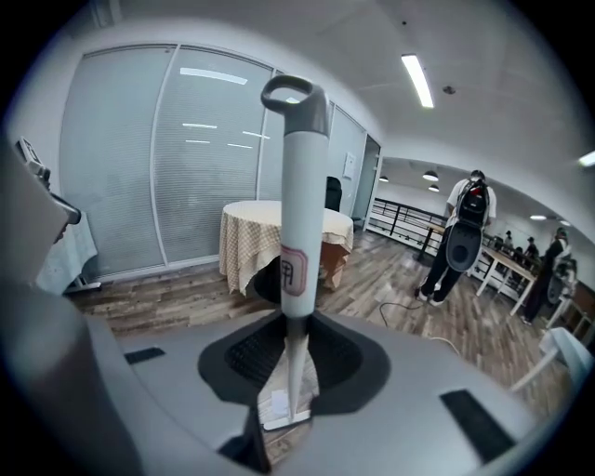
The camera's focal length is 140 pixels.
(1) How far from point (211, 215) is point (231, 314) (mm)? Tell me briefly.
Solution: approx 1019 millimeters
(2) Give the pixel coordinates of the pink-edged label.
Solution: (293, 271)
(3) For this image, determine the depth of point (363, 157). Report lengths in mm. Tell me briefly.
Solution: About 2588 millimeters.
